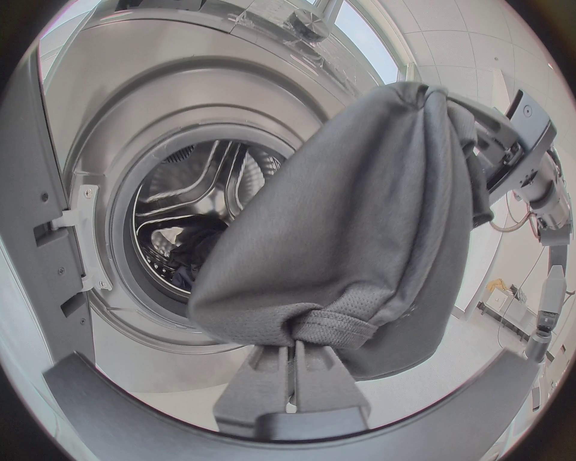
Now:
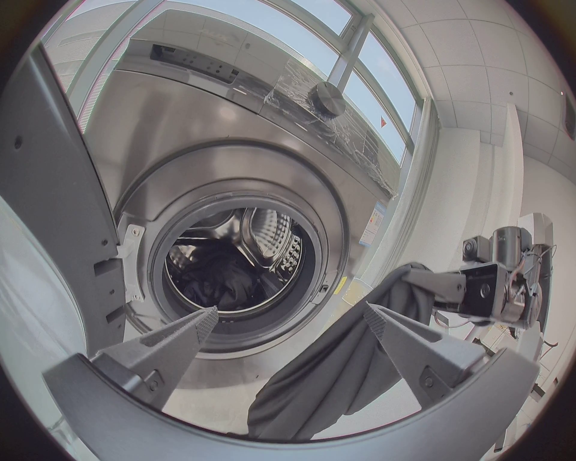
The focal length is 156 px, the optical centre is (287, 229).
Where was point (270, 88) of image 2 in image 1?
[242, 10]
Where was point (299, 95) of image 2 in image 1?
[275, 18]
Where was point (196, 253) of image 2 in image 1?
[182, 236]
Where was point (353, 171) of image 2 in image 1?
[348, 102]
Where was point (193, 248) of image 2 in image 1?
[178, 230]
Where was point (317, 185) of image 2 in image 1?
[309, 115]
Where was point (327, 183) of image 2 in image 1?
[320, 112]
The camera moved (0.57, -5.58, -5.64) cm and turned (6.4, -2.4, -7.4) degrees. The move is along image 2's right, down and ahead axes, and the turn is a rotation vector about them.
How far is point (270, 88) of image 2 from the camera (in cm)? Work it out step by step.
Match in image 1: (242, 10)
Lens distortion: too large to triangulate
Estimated depth ~ 15.1 cm
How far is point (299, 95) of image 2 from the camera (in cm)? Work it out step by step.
Match in image 1: (275, 18)
Lens distortion: too large to triangulate
Estimated depth ~ 17.0 cm
